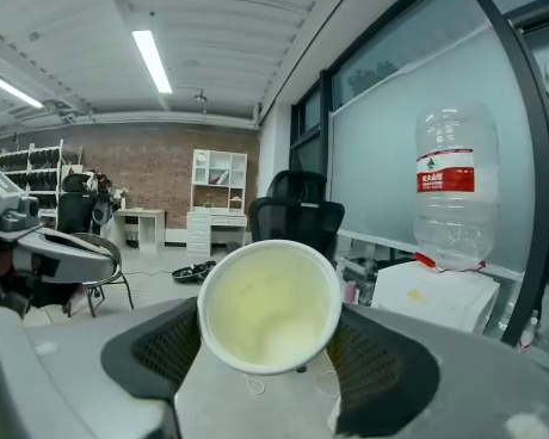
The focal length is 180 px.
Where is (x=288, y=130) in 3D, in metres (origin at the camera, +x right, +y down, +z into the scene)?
(0.215, -1.331, 2.532)

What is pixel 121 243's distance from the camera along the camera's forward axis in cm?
256.4

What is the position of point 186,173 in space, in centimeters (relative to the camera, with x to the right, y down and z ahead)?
(-161.4, -85.0, 304.6)

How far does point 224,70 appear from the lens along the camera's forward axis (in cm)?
196.5

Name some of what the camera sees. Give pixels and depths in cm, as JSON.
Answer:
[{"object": "cup", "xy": [270, 305], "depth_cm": 9.9}]

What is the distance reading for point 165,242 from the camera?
3113mm

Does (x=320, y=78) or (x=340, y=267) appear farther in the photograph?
(x=320, y=78)

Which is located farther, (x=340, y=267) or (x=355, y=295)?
(x=340, y=267)

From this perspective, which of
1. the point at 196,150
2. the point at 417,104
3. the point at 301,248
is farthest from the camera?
the point at 196,150

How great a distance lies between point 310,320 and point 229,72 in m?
2.89

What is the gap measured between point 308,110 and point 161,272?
290.8cm

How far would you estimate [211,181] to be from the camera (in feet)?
10.14

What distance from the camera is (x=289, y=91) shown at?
2.13m

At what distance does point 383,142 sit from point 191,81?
2.69 meters

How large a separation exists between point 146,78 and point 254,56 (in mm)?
1626

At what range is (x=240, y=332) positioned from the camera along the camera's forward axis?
90mm

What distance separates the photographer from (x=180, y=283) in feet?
5.98

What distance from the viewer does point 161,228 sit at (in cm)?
293.3
